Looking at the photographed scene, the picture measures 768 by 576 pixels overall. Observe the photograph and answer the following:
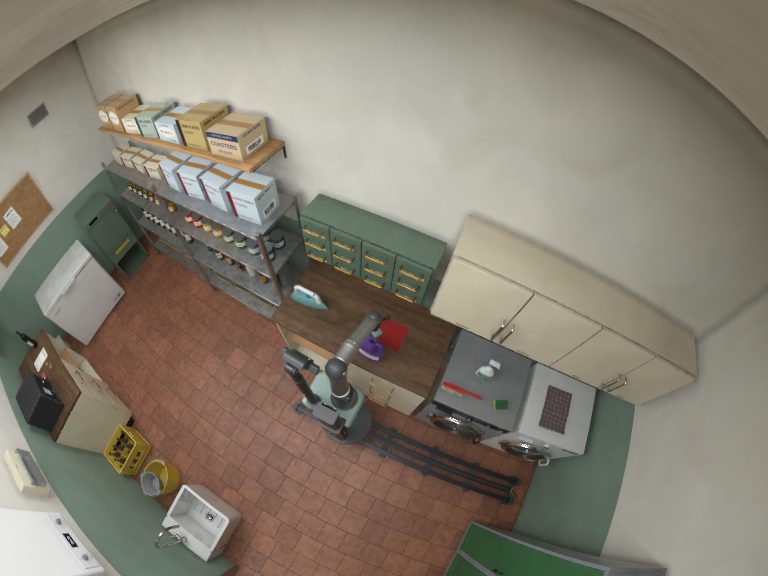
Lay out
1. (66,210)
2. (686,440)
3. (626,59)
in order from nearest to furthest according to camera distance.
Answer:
(626,59)
(686,440)
(66,210)

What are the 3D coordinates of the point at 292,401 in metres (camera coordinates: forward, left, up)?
(2.640, 0.836, -1.038)

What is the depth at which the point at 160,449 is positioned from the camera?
2196 millimetres

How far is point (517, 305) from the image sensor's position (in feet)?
4.283

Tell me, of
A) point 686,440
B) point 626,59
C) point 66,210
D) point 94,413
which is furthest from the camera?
point 66,210

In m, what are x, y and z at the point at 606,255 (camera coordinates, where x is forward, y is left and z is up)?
(1.191, -1.035, 0.151)

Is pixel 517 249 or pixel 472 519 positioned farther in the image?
pixel 472 519

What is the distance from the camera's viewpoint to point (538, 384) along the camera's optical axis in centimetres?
201.1

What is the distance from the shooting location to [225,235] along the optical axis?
207.9cm

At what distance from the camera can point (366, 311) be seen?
2.182m

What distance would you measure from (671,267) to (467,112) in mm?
1171

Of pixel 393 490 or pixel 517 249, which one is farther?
pixel 393 490

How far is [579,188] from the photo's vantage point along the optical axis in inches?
40.87

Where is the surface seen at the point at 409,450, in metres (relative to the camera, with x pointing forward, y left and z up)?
(2.462, -0.222, -1.417)

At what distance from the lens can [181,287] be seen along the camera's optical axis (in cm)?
315.9

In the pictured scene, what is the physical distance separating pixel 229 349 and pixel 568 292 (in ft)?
9.640

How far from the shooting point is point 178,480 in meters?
2.053

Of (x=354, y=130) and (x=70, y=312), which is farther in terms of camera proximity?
(x=70, y=312)

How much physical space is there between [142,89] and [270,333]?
2596 mm

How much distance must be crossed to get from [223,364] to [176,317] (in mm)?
875

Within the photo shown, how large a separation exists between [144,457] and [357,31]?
3.669 meters

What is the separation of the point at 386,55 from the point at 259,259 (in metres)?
1.610

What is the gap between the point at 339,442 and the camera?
2273 millimetres
